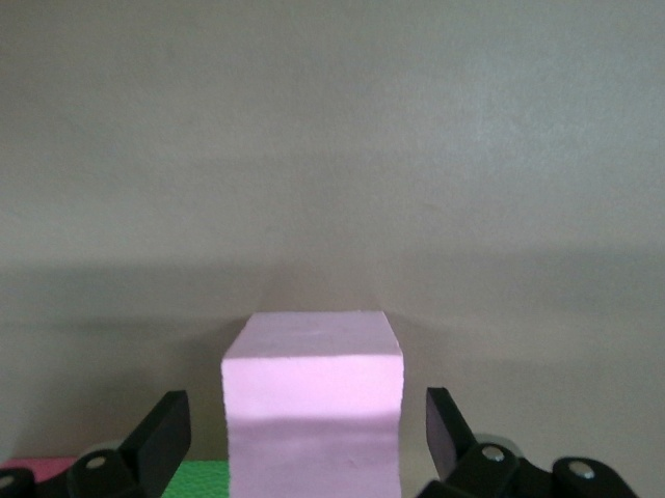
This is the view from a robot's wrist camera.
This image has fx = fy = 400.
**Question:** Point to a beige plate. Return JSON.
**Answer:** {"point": null}

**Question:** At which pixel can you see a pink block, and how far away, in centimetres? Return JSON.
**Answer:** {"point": [312, 410], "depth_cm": 12.9}

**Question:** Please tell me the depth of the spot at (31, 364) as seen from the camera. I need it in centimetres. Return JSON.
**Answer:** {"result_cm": 19.2}

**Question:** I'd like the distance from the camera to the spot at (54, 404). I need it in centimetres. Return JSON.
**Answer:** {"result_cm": 19.4}

